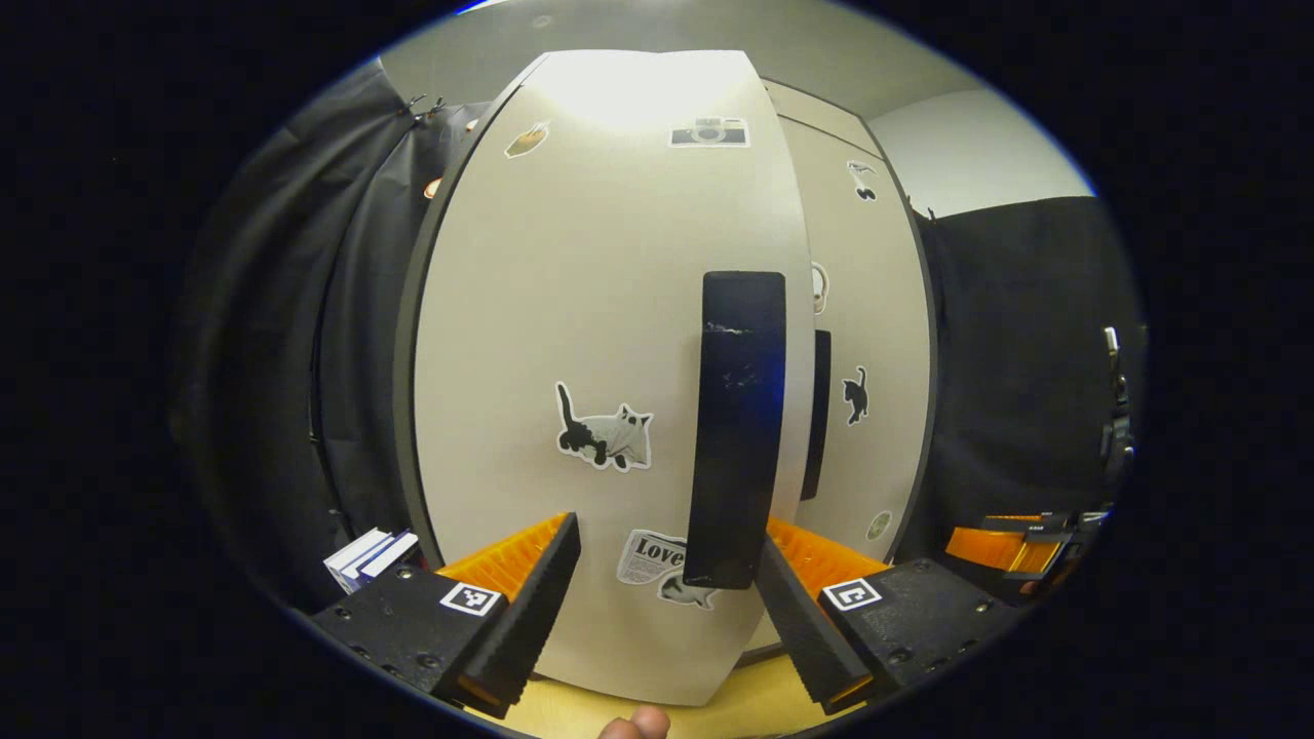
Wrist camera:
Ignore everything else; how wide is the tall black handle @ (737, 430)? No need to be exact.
~3 cm
